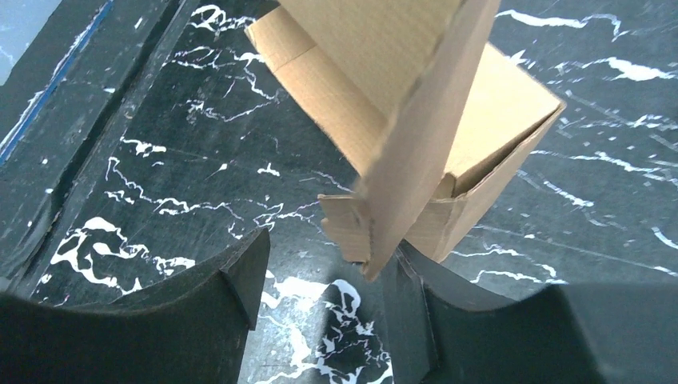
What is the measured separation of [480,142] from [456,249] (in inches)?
3.61

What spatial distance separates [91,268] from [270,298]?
0.13 m

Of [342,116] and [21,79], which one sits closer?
[342,116]

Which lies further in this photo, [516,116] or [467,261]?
[467,261]

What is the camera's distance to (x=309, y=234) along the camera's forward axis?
21.6cm

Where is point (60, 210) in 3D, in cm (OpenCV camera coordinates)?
(-21.0, 1.1, 25.8)

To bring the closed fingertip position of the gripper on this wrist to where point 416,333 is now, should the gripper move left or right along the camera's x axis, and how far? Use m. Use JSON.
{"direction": "right", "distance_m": 0.025}

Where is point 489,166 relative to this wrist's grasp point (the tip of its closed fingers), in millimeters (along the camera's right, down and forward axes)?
(62, -28, -24)

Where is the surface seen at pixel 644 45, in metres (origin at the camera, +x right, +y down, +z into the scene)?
(0.200, -0.098, 0.225)

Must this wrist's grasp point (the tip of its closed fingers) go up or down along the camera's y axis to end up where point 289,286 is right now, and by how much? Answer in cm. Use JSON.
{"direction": "down", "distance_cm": 3.7}

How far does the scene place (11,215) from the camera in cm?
26.4

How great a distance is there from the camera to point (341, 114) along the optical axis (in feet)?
0.79

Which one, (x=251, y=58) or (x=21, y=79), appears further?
(x=21, y=79)

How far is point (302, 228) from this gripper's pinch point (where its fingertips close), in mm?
70

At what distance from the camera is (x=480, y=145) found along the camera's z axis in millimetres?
122

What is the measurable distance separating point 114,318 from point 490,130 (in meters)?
0.12

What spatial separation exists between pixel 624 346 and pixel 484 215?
182 millimetres

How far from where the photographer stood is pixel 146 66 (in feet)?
0.98

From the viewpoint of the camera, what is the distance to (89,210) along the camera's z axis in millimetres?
251

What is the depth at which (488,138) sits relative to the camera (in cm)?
12.3

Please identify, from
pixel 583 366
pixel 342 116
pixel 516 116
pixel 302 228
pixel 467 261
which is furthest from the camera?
pixel 342 116

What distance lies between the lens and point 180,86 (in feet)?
0.92

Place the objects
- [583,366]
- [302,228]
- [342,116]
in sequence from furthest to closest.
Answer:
[342,116] → [302,228] → [583,366]

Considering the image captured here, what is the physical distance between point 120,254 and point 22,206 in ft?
0.35

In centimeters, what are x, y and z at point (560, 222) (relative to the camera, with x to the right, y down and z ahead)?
(12.5, 1.5, 19.4)

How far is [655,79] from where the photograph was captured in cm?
21.5
